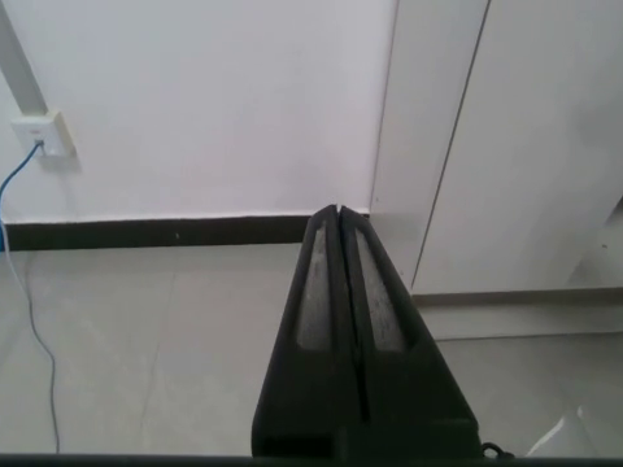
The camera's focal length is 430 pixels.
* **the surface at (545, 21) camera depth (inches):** 12.9
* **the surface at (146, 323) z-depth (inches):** 24.6
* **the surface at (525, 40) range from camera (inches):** 13.2
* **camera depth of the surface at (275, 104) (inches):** 23.0
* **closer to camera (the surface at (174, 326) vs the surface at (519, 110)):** surface at (519, 110)
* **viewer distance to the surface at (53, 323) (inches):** 24.3
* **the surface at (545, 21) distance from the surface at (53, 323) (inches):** 27.6
